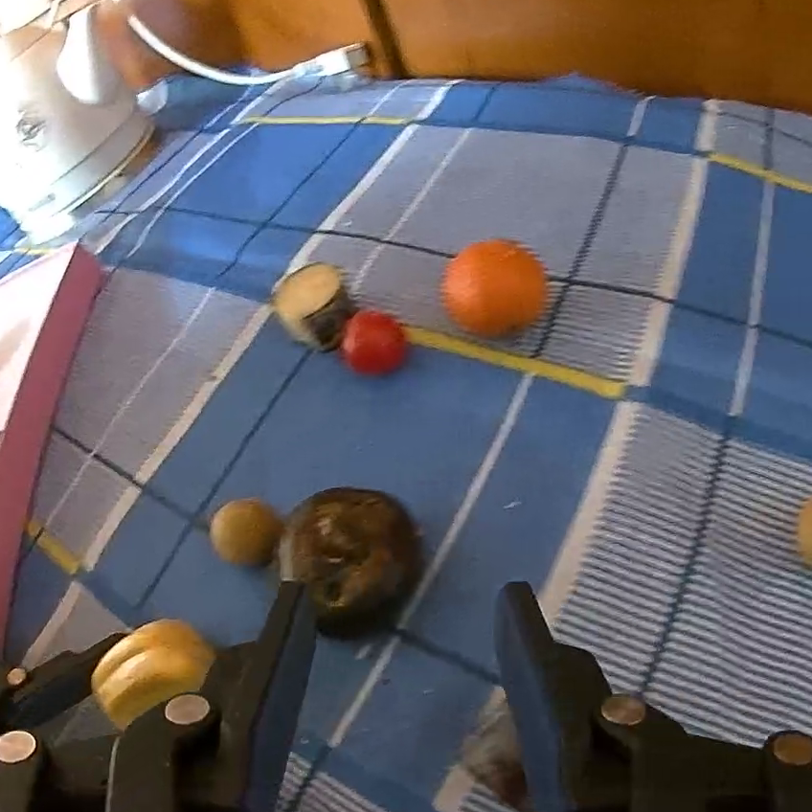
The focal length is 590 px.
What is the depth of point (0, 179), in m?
0.351
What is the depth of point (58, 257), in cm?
31.3
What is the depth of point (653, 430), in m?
0.187
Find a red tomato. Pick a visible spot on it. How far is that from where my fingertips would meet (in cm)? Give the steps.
Where the fingertips would meet: at (409, 602), depth: about 12.9 cm
Red tomato: at (375, 339), depth: about 21.9 cm
Ahead = object depth - fingertip depth = 21.9 - 12.9 = 9.0 cm
Right of the fingertips: about -1.2 cm
Down from the fingertips: about -7.4 cm
Total distance = sqrt(ahead^2 + right^2 + down^2) = sqrt(9.0^2 + (-1.2)^2 + (-7.4)^2) = 11.7 cm
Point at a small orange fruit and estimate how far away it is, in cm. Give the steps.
Position in the image: (492, 282)
Edges: (442, 288), (547, 288)
Size in the image = 547 - 442 = 105 px
Real size: about 3.8 cm
Distance from the camera = focal length * real size / size in the image = 590 * 3.8 / 105 = 21.4 cm
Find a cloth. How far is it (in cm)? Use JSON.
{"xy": [785, 304], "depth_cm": 19.6}
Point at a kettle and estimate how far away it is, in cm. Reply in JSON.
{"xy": [45, 123], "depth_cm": 32.7}
